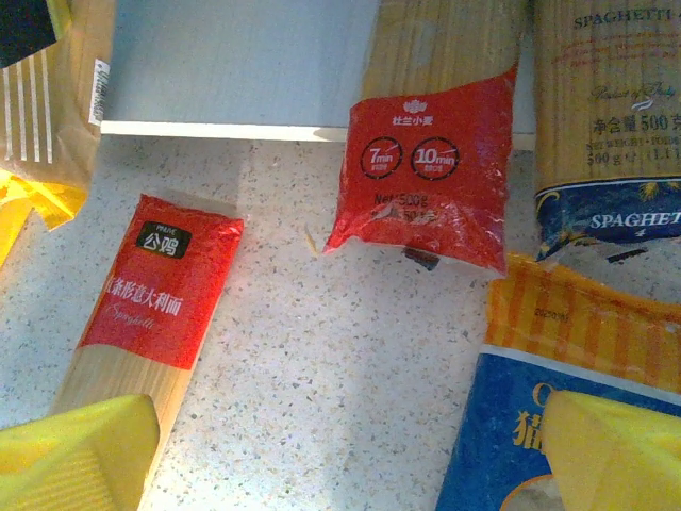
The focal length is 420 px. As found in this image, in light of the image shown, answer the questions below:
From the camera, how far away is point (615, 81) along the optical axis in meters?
0.182

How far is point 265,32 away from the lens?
26.4 cm

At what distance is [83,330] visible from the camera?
0.302 meters

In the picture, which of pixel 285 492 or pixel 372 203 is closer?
pixel 372 203

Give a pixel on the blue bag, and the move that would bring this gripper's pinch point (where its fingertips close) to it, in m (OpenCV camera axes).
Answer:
(500, 427), offset (0.076, 0.048, 0.110)

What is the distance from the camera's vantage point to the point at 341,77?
0.244 m

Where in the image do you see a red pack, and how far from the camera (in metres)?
[161,299], 0.266 metres

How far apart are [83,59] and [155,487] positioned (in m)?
0.264

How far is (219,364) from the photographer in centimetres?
27.6

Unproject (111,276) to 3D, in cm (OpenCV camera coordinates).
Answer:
(-15.5, 1.1, 27.8)

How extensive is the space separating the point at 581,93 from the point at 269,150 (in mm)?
208

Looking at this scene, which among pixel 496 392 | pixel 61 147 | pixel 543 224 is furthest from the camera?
pixel 61 147

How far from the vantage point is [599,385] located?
0.634 feet

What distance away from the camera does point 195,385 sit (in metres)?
0.276

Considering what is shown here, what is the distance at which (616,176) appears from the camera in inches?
6.75

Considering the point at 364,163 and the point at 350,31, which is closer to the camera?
the point at 364,163

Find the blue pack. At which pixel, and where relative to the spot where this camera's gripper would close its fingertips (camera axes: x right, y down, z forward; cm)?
(607, 139), offset (11.2, -8.6, 8.4)

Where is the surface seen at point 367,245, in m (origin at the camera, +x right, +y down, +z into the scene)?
(0.017, -0.010, 0.280)

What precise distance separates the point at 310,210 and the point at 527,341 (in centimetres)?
16.3

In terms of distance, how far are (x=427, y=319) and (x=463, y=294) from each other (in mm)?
28
